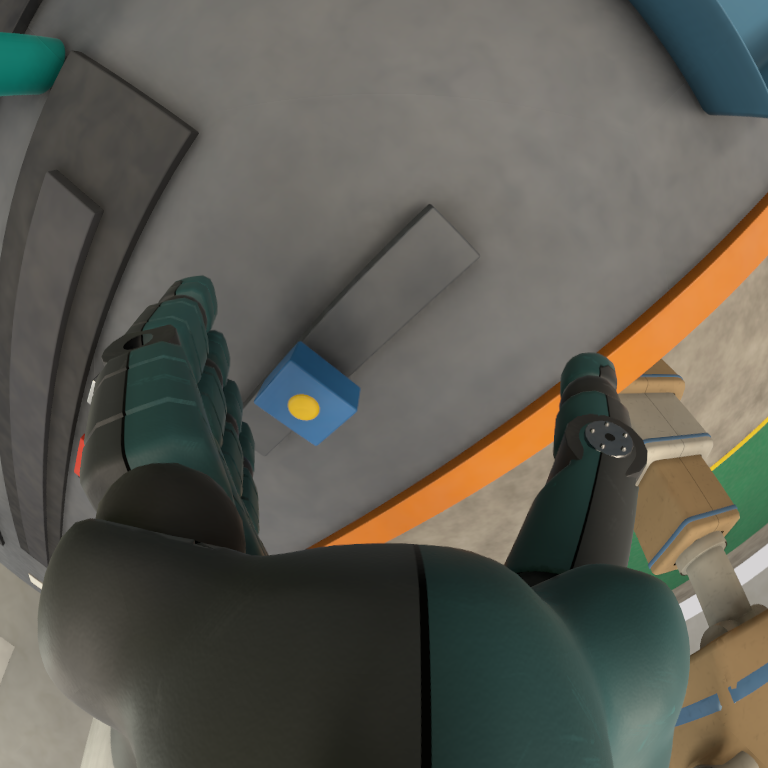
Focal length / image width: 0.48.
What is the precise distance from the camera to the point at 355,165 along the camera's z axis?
0.234m

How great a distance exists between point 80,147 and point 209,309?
26.1 centimetres

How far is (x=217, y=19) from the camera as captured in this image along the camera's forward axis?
16.0 cm

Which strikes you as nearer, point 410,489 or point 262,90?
point 262,90

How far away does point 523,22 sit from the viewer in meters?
0.161

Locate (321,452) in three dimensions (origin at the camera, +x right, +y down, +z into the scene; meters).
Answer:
(-0.067, 0.074, 0.389)

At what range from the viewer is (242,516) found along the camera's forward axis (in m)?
0.079

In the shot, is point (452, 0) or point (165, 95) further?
point (165, 95)

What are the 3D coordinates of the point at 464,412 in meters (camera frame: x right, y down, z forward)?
(0.078, 0.028, 0.353)

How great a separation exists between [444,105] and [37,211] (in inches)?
14.40

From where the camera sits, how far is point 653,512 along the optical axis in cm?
63.5

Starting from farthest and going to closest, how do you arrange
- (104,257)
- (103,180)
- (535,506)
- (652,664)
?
1. (104,257)
2. (103,180)
3. (535,506)
4. (652,664)

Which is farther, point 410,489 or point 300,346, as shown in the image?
point 410,489

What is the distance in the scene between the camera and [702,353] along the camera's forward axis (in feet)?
4.096

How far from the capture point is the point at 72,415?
36.2cm

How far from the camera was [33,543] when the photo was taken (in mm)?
638

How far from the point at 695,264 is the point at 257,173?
0.395m

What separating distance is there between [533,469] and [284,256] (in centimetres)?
166.2

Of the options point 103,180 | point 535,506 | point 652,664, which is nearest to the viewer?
point 652,664

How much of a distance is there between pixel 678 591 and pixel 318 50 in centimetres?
523.1

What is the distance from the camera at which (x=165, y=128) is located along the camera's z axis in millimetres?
197

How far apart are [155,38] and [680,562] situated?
1.105 metres

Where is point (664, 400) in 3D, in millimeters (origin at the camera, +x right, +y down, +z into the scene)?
(747, 44, 787)
